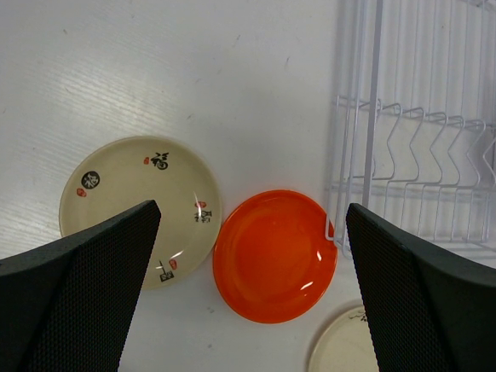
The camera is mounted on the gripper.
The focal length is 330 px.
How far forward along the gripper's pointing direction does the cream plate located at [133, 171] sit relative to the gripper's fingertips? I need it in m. Measured along the approach axis, the fingertips are short of the cream plate located at [133, 171] by 0.128 m.
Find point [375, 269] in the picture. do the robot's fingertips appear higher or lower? The robot's fingertips are higher in the picture.
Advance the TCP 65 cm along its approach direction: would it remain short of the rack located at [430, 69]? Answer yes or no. no
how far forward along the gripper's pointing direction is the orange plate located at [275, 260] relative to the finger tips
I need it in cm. Counting only the direction the gripper points, the orange plate located at [275, 260] is ahead of the jaw tips by 8.1 cm.
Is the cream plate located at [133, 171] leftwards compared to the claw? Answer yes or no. yes
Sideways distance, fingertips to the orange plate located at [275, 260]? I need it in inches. The horizontal offset in the image from the tool tip to the orange plate located at [275, 260] is 0.7 in to the right.
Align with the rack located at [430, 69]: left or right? To center on the rack located at [430, 69], the arm must translate right.
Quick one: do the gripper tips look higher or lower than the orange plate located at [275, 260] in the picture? The gripper tips are higher in the picture.
